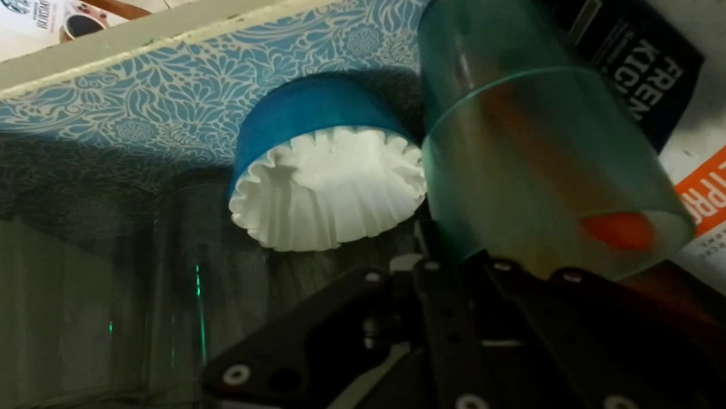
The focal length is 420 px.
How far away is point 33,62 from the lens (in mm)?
194

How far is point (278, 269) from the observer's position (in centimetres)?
27.1

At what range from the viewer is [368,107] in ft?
0.719

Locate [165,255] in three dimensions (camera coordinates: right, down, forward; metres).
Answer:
(-0.126, 0.031, 0.262)

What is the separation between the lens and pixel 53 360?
0.765 ft

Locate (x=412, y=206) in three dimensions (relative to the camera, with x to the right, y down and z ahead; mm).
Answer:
(30, 0, 268)

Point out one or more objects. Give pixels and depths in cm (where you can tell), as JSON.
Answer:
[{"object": "bottom shelf", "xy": [142, 108], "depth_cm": 21.9}, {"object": "blue bowl", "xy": [317, 104], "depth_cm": 21.2}, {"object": "white-and-orange package", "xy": [709, 193]}, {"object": "blue cup", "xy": [510, 142]}]

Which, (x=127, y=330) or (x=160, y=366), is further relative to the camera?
(x=127, y=330)

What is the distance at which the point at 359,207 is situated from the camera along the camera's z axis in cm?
28.8

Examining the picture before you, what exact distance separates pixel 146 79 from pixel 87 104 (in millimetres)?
34

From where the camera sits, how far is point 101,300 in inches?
10.17

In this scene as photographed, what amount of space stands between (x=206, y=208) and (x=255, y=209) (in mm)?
45

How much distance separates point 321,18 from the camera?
0.202 meters

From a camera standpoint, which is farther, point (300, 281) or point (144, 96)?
point (300, 281)

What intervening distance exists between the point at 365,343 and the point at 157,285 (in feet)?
0.600

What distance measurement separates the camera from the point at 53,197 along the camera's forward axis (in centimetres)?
26.1

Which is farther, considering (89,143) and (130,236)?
(130,236)

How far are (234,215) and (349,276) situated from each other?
12.9cm
